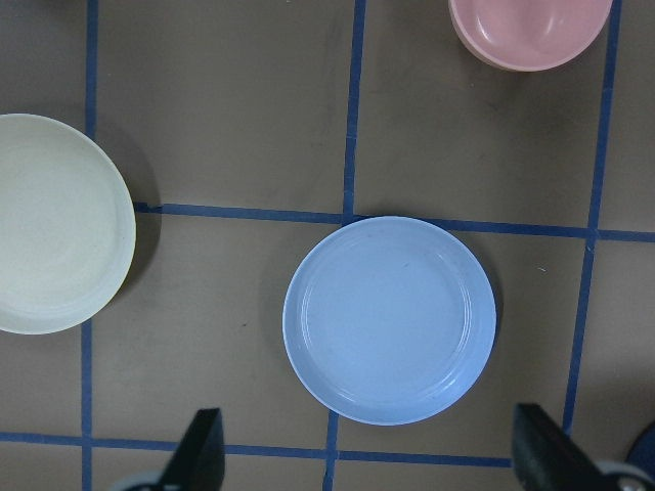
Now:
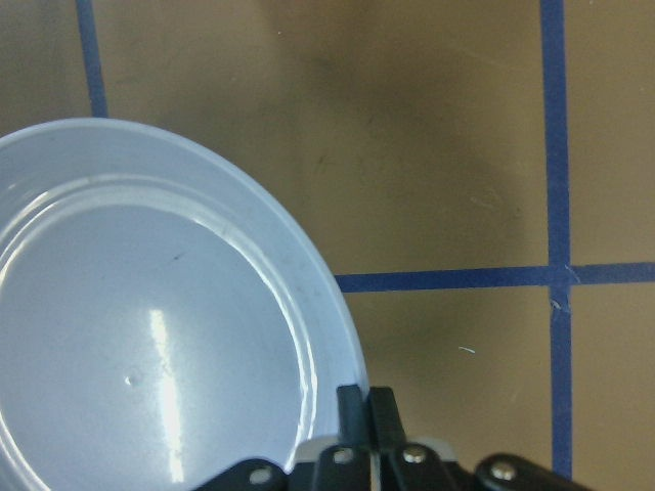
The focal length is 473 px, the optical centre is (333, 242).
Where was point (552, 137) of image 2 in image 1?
[597, 164]
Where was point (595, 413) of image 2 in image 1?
[596, 307]
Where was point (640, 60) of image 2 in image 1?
[640, 135]
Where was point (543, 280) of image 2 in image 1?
[583, 235]
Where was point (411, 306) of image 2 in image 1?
[515, 242]
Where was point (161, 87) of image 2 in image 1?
[397, 98]
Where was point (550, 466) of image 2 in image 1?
[571, 335]
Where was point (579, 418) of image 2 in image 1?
[589, 309]
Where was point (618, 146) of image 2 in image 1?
[625, 174]
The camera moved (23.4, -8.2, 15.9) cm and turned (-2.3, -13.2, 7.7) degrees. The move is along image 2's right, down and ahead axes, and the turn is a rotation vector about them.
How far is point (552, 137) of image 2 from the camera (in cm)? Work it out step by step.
In image 1: (597, 164)
Lens distortion: small
With the camera's turn undone = (597, 164) rotated by (2.3, 13.2, -7.7) degrees = (750, 79)
Shift in x = 750 - 552 = 198 px
Pixels from centre = 750 - 333 = 417 px
Depth = (focal length * move right - pixels from centre * move ahead) / shift = (473 * 23.4 - 417 * 15.9) / 198 = (11068.2 - 6630.3) / 198 = 4437.9 / 198 = 22.4 cm
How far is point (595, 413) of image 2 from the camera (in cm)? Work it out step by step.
In image 1: (596, 307)
Lens distortion: small
With the camera's turn undone = (596, 307) rotated by (2.3, 13.2, -7.7) degrees = (768, 247)
Shift in x = 768 - 595 = 173 px
Pixels from centre = 768 - 333 = 435 px
Depth = (focal length * move right - pixels from centre * move ahead) / shift = (473 * 23.4 - 435 * 15.9) / 173 = (11068.2 - 6916.5) / 173 = 4151.7 / 173 = 24.0 cm
